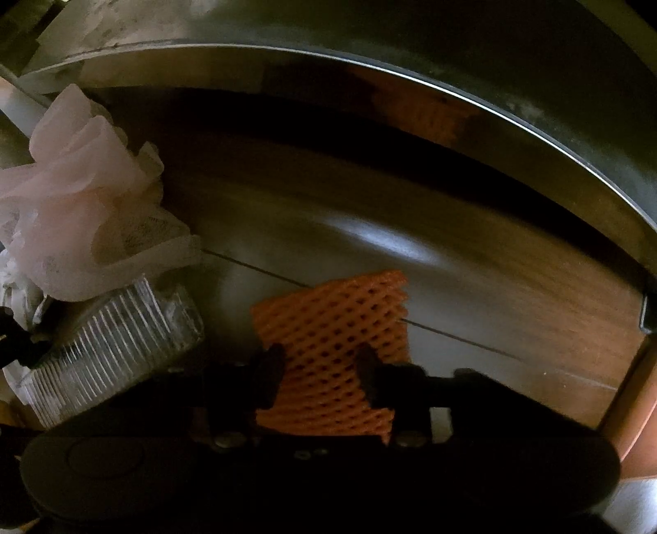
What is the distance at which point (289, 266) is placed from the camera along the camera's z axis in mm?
169

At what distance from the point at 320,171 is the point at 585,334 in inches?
8.37

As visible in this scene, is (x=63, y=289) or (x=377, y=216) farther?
(x=377, y=216)

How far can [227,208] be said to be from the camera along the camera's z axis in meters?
0.175

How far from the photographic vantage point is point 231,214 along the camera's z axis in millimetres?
174

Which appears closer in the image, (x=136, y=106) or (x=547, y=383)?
(x=547, y=383)

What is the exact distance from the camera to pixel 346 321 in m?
0.161

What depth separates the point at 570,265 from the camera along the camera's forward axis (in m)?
0.158

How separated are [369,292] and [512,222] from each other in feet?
0.335

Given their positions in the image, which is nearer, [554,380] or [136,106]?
[554,380]

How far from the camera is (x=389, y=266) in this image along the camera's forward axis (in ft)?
0.542

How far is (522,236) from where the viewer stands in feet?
0.528

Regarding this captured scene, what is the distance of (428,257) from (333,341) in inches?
2.75

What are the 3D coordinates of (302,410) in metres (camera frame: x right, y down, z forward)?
(-0.013, 0.073, 0.159)

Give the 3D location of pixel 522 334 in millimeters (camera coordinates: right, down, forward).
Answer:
(121, 33, 157)

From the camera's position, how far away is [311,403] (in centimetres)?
15.9

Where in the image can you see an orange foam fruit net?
(332, 341)

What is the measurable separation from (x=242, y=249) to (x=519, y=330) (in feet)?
0.571
